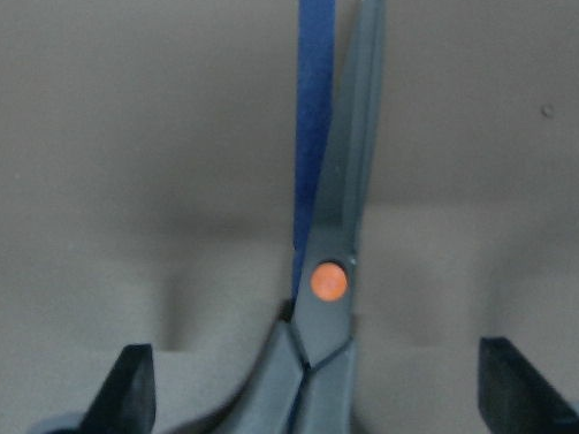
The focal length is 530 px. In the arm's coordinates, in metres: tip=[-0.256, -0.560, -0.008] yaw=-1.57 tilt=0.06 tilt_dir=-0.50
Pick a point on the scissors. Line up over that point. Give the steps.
Scissors: at (345, 169)
Where the gripper would land: (312, 351)
Offset right in the image ≈ 0.009 m
Offset up in the image ≈ 0.056 m
Image right, in the arm's axes = (cos(yaw), sin(yaw)) = (cos(-1.57), sin(-1.57)) = (0.001, -1.000)
Image up, in the arm's axes = (-sin(yaw), cos(yaw)) = (1.000, 0.001)
Move = offset right * image right + offset up * image up = 0.009 * (0.001, -1.000) + 0.056 * (1.000, 0.001) = (0.056, -0.009) m
Goal = tip + move = (-0.256, -0.560) + (0.056, -0.009) = (-0.200, -0.569) m
Distance to move = sqrt(0.056^2 + (-0.009)^2) = 0.057 m
Lined up before moving (within 0.02 m)? 0.057 >= 0.02, so no
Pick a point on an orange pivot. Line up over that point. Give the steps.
Orange pivot: at (327, 281)
Where the gripper would land: (312, 351)
Offset right in the image ≈ 0.003 m
Offset up in the image ≈ 0.026 m
Image right, in the arm's axes = (cos(yaw), sin(yaw)) = (cos(-1.57), sin(-1.57)) = (0.001, -1.000)
Image up, in the arm's axes = (-sin(yaw), cos(yaw)) = (1.000, 0.001)
Move = offset right * image right + offset up * image up = 0.003 * (0.001, -1.000) + 0.026 * (1.000, 0.001) = (0.026, -0.003) m
Goal = tip + move = (-0.256, -0.560) + (0.026, -0.003) = (-0.230, -0.563) m
Distance to move = sqrt(0.026^2 + (-0.003)^2) = 0.026 m
Lined up before moving (within 0.02 m)? 0.026 >= 0.02, so no
